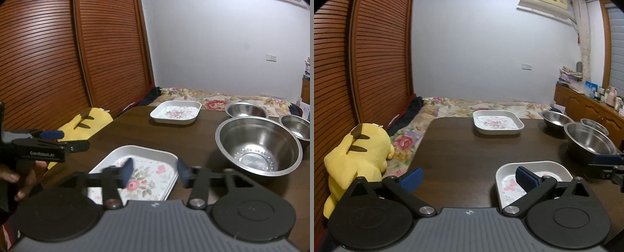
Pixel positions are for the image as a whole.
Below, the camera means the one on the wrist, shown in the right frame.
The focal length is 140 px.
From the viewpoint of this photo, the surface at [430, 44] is 1751 millimeters away.
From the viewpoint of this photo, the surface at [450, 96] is 2144 millimeters away.
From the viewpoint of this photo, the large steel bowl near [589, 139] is 319 millimeters away.
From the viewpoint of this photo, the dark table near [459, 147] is 339 millimeters away.
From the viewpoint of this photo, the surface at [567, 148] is 339 millimeters away.
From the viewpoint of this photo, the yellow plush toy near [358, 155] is 425 millimeters away.
